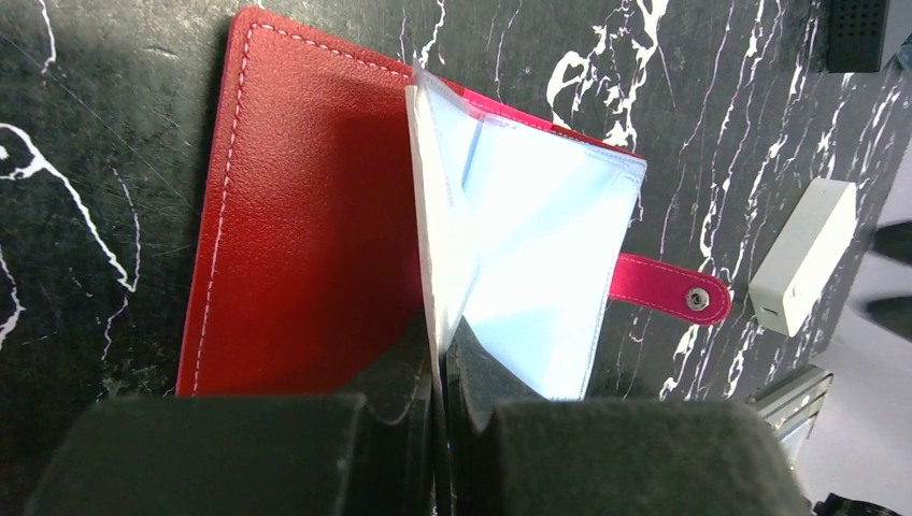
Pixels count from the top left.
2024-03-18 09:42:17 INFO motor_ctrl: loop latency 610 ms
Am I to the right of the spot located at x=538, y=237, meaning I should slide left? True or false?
false
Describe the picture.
Dark gripper jaws hold the pages or sleeves of an open red stitched cover with a snap strap, on a black surface with white veins, with a small white box nearby.
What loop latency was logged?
610 ms
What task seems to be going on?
Turning a page or sleeve in a booklet
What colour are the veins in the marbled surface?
White
